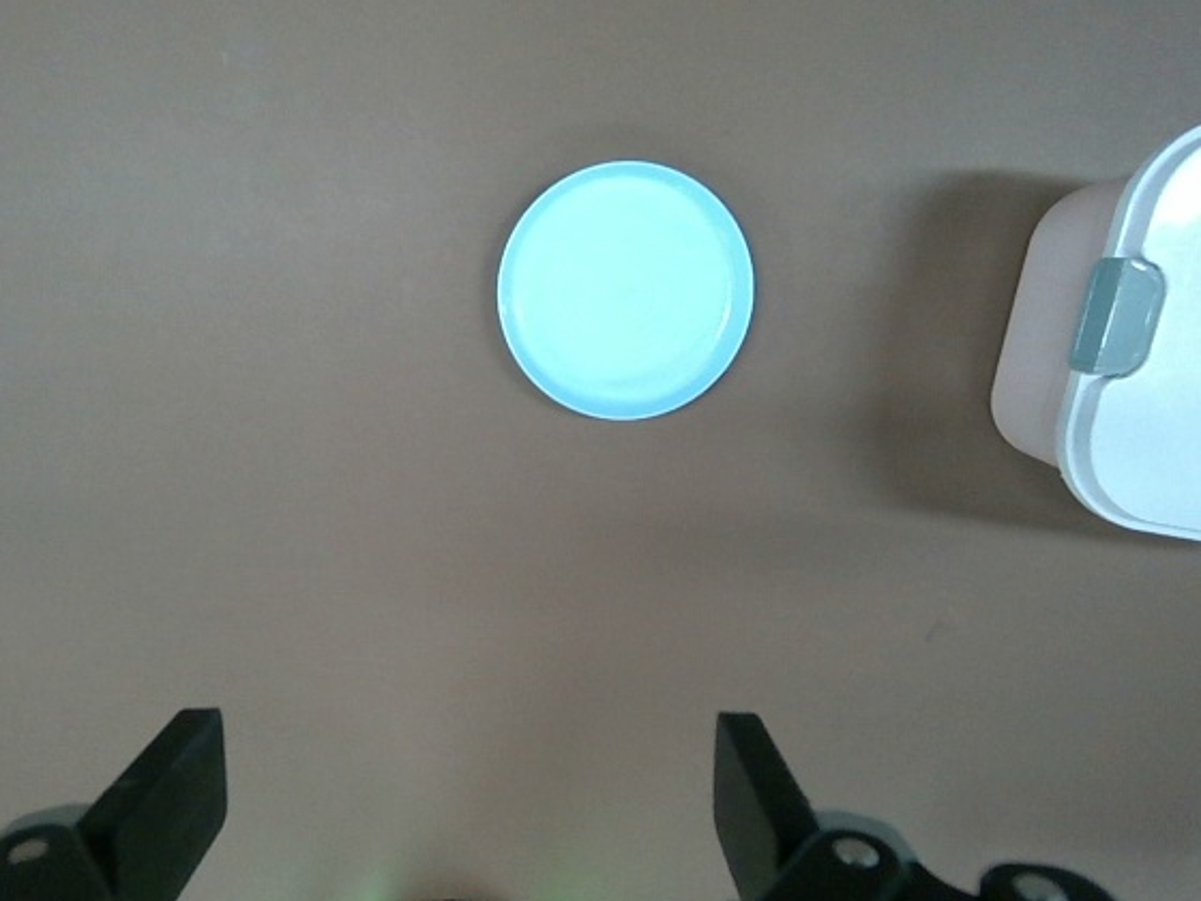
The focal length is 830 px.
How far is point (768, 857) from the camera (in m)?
0.117
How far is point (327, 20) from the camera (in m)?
0.596
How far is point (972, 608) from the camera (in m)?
0.661
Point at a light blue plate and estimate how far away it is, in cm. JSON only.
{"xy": [627, 264], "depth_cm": 61.2}
